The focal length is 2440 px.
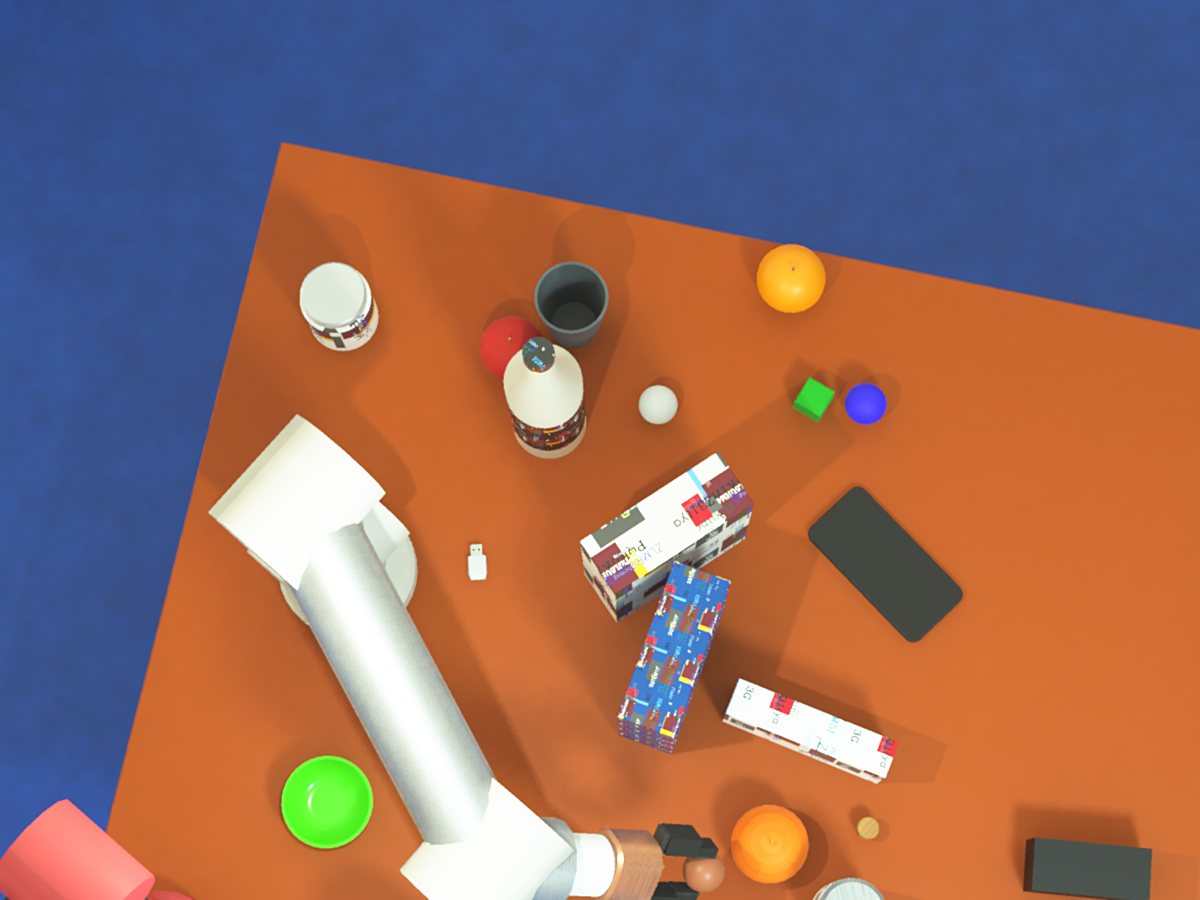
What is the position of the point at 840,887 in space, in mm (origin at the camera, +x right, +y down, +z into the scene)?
(228, 414, 2311)

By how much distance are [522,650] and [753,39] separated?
4.264ft

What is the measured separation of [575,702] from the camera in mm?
2472

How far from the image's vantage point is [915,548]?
2490 millimetres

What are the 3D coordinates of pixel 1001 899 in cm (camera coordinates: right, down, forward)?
(39.9, 44.7, 242.6)

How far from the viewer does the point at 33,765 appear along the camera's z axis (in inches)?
129.07

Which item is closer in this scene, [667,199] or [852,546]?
[852,546]

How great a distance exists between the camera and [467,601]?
249.4 cm

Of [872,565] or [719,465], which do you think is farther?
[872,565]

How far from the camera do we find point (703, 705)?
2.469 meters

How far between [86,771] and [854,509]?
128.2cm

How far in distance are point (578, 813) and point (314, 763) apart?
0.269 meters

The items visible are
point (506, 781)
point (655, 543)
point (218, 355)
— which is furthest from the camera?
point (218, 355)

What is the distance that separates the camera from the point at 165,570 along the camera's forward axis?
3.330 m

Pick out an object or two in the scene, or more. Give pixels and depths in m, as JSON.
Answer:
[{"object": "cylinder", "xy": [867, 828], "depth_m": 2.421}]

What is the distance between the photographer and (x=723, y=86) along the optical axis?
345.9cm

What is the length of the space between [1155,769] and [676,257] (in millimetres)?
717

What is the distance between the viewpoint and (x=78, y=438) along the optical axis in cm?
336.9
